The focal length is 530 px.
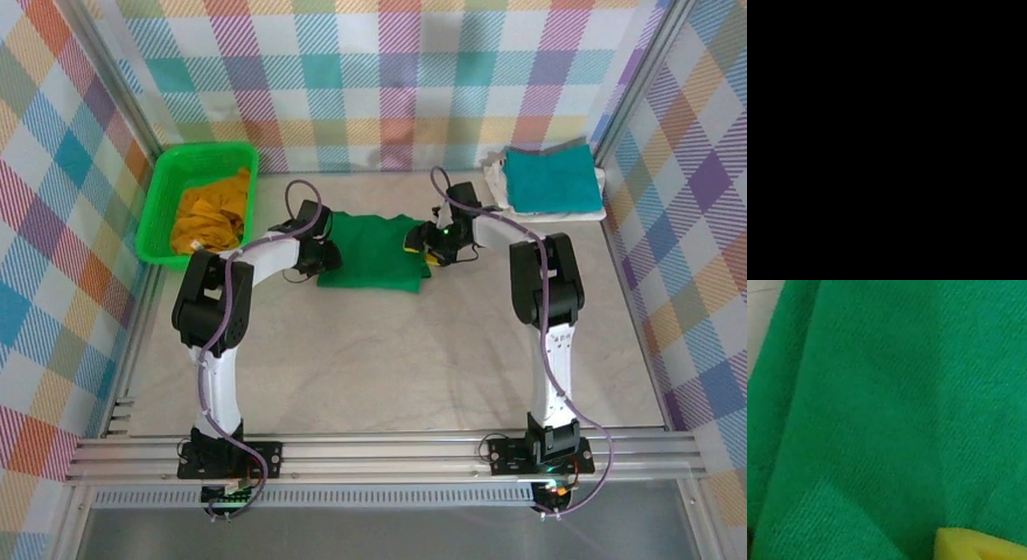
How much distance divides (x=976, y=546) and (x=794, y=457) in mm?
31

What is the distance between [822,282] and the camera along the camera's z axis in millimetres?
86

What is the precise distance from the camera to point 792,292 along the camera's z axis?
0.294 feet

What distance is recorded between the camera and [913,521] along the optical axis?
0.314 ft

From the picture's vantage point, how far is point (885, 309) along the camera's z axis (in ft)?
0.29

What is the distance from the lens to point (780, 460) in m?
0.09

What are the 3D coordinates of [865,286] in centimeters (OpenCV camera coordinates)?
(-0.4, -2.2, 8.7)

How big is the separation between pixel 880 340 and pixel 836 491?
0.03m

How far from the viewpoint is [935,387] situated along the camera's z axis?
94mm

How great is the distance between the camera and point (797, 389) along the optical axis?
3.45 inches

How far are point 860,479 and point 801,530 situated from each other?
1.3 cm

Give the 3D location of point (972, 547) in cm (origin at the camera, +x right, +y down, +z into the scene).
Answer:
(1.3, 1.9, 8.5)

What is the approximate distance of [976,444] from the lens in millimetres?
99

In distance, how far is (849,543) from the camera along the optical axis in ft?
0.30

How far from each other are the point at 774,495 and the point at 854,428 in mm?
17

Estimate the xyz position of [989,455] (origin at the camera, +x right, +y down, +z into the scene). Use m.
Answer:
(0.018, 0.006, 0.100)

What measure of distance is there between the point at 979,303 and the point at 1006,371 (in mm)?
13

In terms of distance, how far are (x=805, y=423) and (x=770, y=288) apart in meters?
0.03
